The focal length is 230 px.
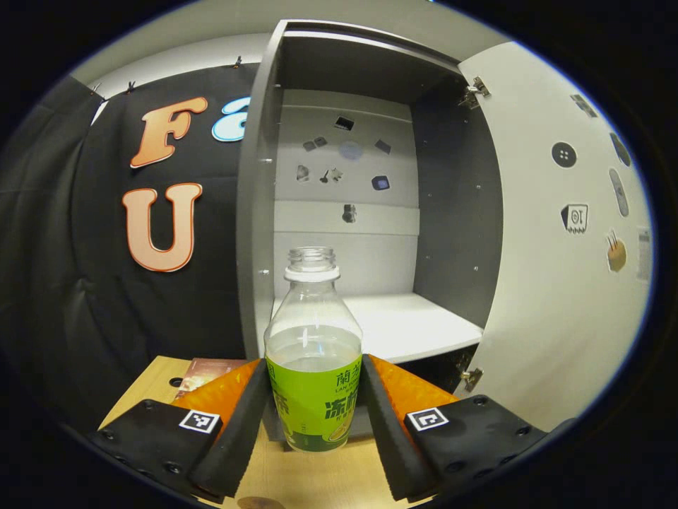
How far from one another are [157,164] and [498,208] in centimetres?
93.7

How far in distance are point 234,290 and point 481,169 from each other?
2.387ft

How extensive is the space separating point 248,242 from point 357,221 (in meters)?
0.35

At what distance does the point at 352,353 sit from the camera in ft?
0.36

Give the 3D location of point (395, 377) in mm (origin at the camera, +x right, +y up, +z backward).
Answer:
(33, -74, -102)

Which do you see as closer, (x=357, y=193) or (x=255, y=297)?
(x=255, y=297)

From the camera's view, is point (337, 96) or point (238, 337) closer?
point (337, 96)

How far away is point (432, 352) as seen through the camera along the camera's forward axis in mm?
266

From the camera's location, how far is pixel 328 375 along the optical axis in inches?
3.87

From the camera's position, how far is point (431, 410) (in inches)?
2.54

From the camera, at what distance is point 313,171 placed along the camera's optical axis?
0.49 metres

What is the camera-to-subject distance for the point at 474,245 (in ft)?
1.21

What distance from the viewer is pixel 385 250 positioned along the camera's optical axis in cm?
54.2

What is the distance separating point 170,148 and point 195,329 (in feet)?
2.38

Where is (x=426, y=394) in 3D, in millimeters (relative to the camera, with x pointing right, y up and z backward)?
(44, -74, -82)

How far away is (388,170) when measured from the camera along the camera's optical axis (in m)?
0.53

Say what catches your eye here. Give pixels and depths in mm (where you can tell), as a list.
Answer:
- open door (561, 268)
- brown flat mat (207, 369): 425 mm
- open grey cabinet (357, 212): 515 mm
- wooden table (300, 484)
- clear uncapped bottle (313, 332)

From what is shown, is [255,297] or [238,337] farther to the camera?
[238,337]
